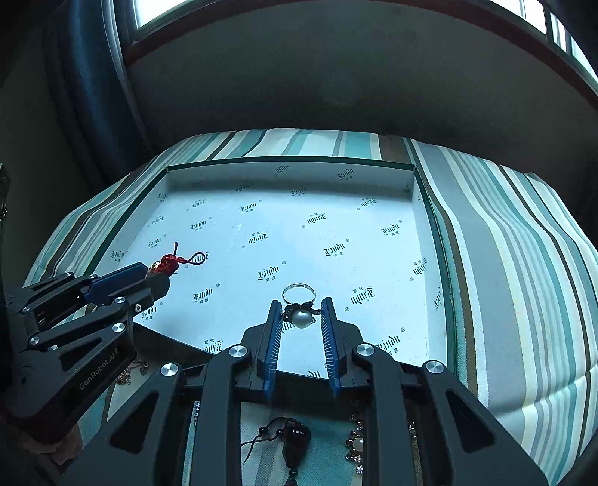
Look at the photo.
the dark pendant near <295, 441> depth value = 10cm
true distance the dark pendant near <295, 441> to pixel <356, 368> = 8cm
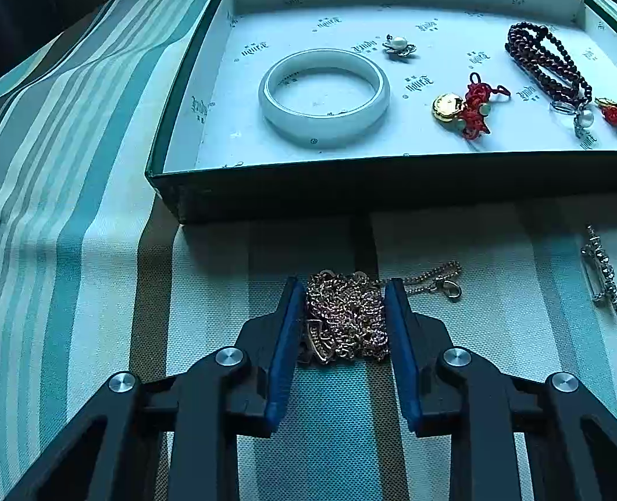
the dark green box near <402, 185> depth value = 13cm
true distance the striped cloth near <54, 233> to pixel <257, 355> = 14cm
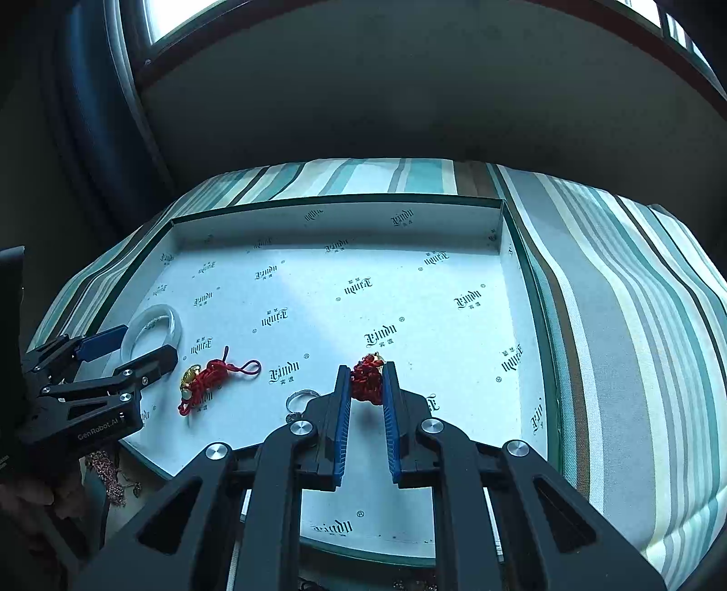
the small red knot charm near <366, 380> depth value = 12cm
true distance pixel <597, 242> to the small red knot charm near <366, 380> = 28cm
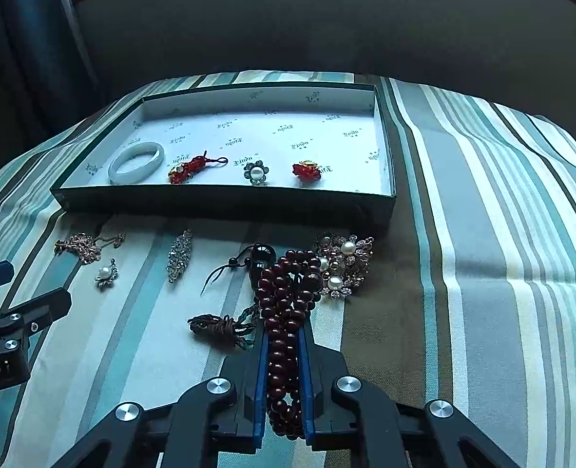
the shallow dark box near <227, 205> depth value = 22cm
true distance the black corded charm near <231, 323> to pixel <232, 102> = 31cm
